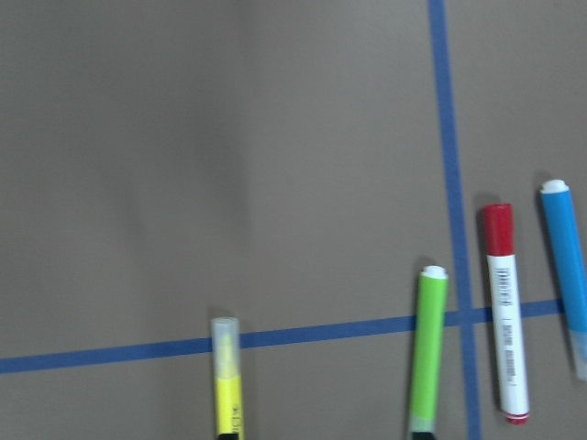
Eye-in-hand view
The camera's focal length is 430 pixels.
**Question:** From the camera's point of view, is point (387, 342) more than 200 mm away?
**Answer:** yep

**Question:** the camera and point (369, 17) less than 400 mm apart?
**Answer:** yep

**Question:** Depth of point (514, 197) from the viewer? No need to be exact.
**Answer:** roughly 280 mm

